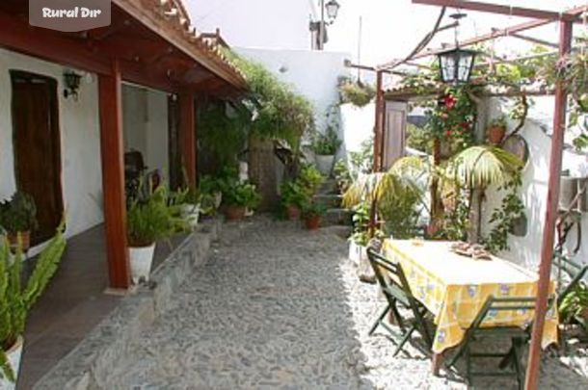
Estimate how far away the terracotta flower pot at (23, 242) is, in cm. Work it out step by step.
Edge pixels: (8, 238), (30, 238)
Physical size ≈ 20.6 cm
Size in the image = 30 − 8 = 22 px
Focal length ≈ 490 px
Depth = focal length × physical size ÷ size in the image = 490 × 20.6 ÷ 22 = 458.8 cm
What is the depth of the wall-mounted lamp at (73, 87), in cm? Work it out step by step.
Edge pixels: (74, 72), (74, 100)
Physical size ≈ 36.9 cm
Size in the image = 100 − 72 = 28 px
Depth = focal length × physical size ÷ size in the image = 490 × 36.9 ÷ 28 = 645.8 cm
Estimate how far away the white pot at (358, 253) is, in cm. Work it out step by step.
Edge pixels: (356, 243), (356, 266)
Physical size ≈ 32.1 cm
Size in the image = 266 − 243 = 23 px
Depth = focal length × physical size ÷ size in the image = 490 × 32.1 ÷ 23 = 683.9 cm
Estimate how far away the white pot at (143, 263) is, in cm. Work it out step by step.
Edge pixels: (139, 246), (139, 283)
Physical size ≈ 35.1 cm
Size in the image = 283 − 246 = 37 px
Depth = focal length × physical size ÷ size in the image = 490 × 35.1 ÷ 37 = 464.8 cm
